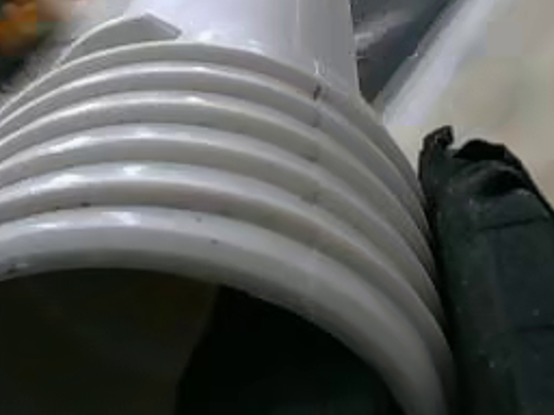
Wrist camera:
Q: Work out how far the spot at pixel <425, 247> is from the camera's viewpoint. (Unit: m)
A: Somewhere near 0.07 m.
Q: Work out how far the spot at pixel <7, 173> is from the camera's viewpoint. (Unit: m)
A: Somewhere near 0.07 m.
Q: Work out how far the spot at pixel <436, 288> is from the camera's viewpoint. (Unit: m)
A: Somewhere near 0.07 m.
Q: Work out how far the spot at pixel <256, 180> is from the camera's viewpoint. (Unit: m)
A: Somewhere near 0.06 m.
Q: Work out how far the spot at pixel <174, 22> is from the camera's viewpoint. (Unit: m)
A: Somewhere near 0.09 m.
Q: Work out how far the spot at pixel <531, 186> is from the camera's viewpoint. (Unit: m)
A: Somewhere near 0.08 m.
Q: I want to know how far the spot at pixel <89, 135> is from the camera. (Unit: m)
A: It's roughly 0.07 m from the lens.
